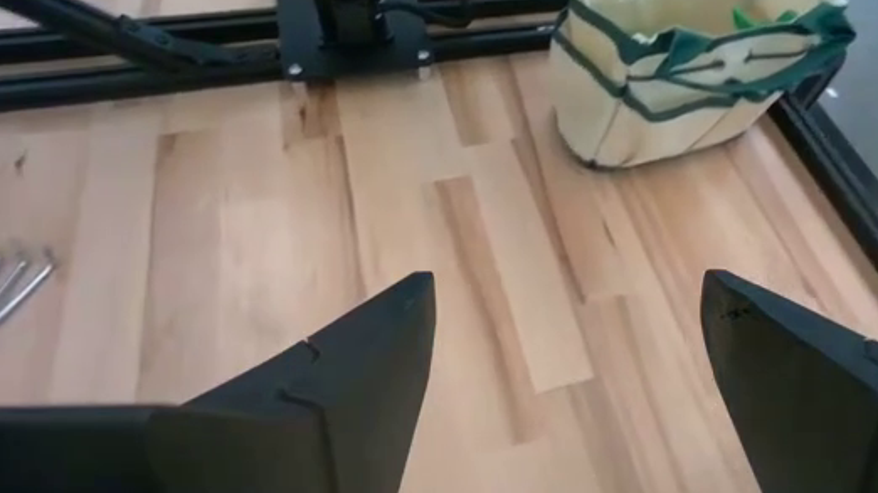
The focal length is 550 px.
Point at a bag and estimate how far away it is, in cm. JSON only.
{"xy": [710, 37], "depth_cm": 34.2}
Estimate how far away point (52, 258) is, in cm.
36.0
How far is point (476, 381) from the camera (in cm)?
34.9
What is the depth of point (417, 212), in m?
0.413
